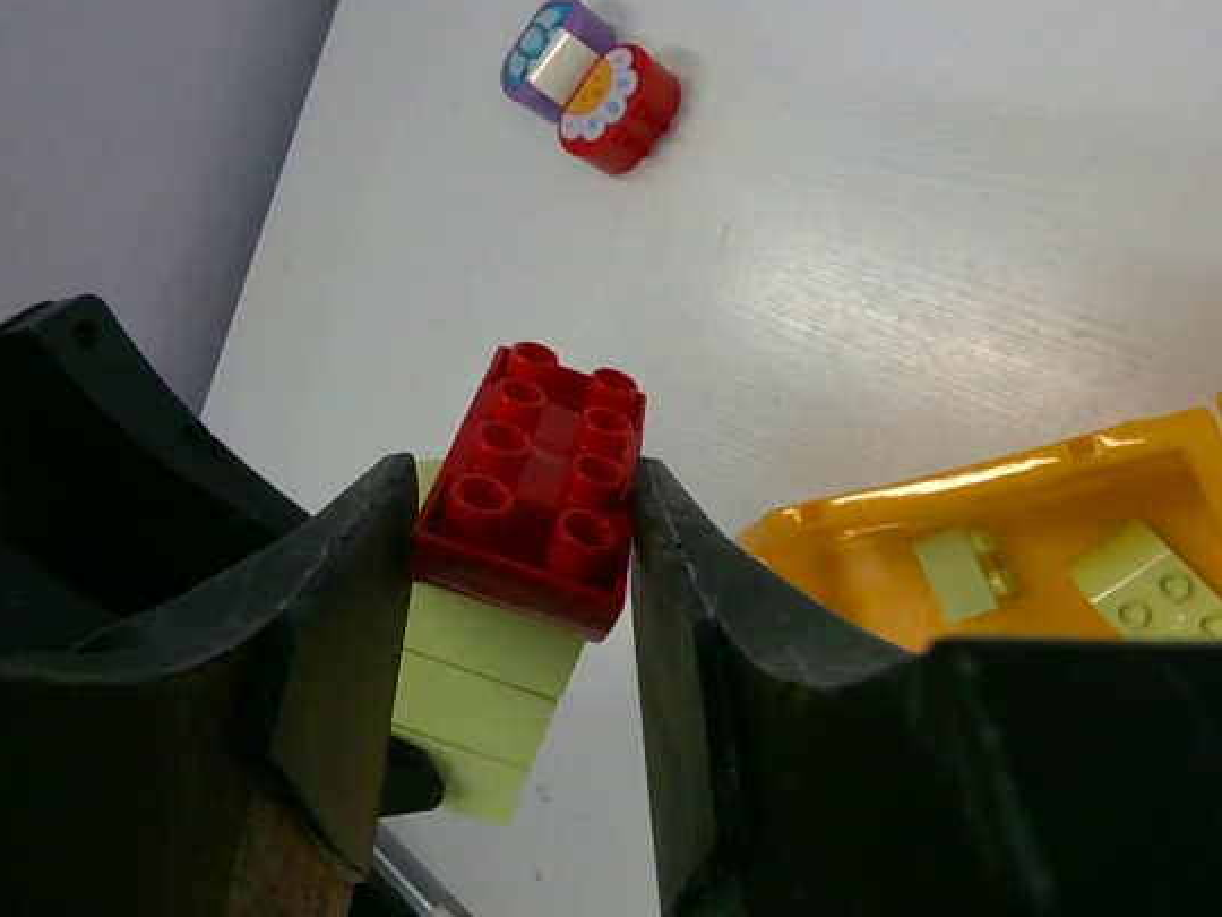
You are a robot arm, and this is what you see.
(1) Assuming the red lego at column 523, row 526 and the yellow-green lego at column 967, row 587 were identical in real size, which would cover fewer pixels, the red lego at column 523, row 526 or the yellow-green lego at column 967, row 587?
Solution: the yellow-green lego
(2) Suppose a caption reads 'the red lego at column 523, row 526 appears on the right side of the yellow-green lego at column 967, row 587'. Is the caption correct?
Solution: no
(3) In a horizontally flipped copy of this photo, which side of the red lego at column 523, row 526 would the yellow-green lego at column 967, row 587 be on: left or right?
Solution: left
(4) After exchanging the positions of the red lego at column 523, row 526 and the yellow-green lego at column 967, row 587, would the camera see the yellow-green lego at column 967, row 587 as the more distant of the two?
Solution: no
